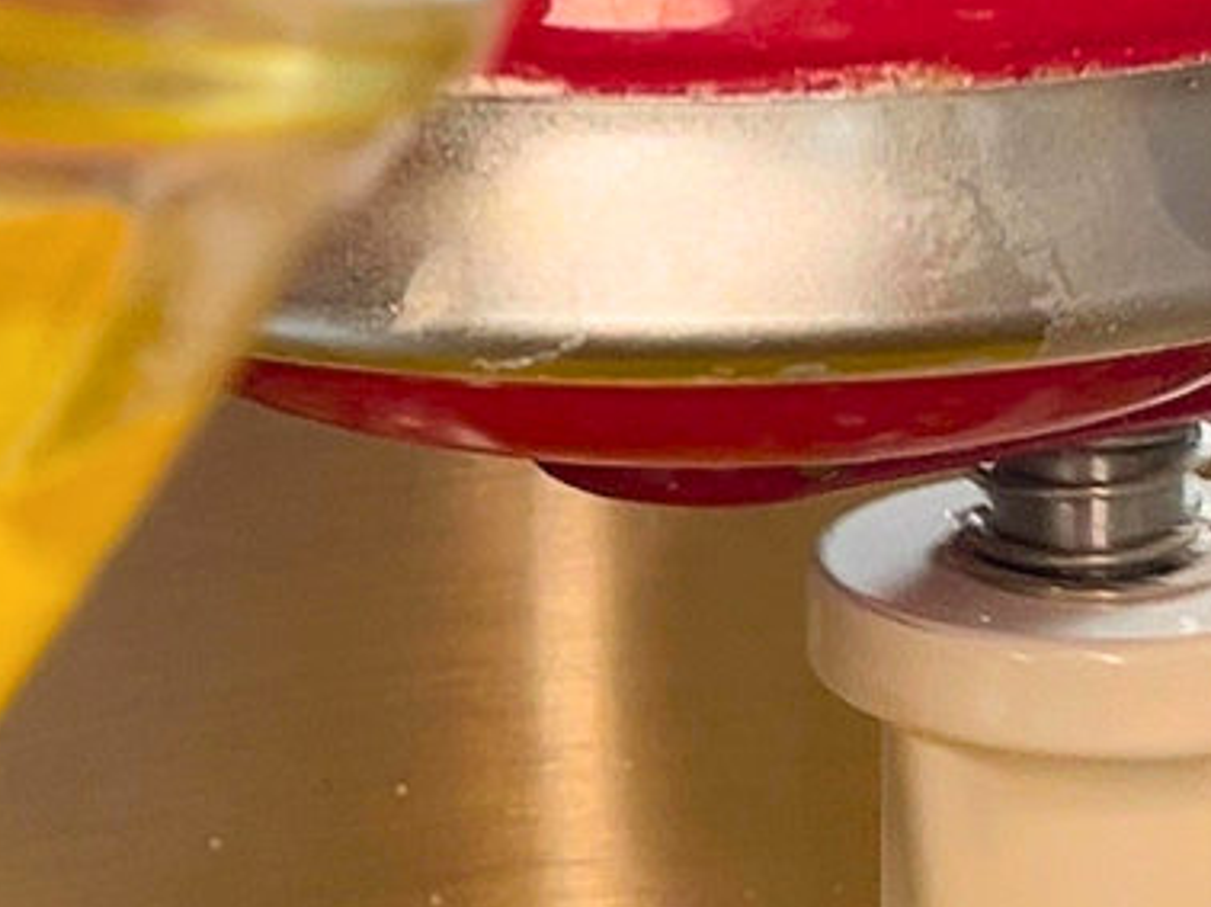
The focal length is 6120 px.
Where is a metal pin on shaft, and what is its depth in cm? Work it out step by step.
Location: (1097, 511)
Endpoints: (959, 536), (1202, 488)
Span in the image = sqrt((1202 - 959)^2 + (536 - 488)^2) = 248 px
True span: about 1.6 cm
Distance from the camera = focal length * true span / span in the image = 6120 * 1.6 / 248 = 39.5 cm
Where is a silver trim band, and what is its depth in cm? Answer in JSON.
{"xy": [975, 206], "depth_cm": 32.1}
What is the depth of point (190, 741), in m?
0.47
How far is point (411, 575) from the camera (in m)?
0.48
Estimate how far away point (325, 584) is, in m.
0.48
